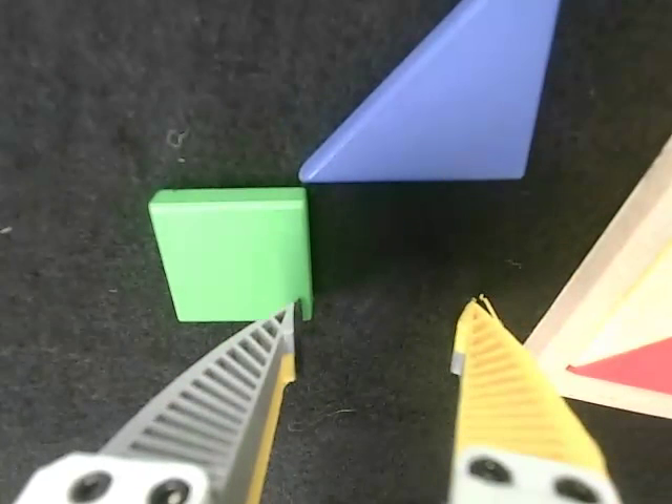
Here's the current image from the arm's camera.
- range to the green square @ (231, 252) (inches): 4
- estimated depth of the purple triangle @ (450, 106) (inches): 4
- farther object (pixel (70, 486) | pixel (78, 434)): pixel (78, 434)
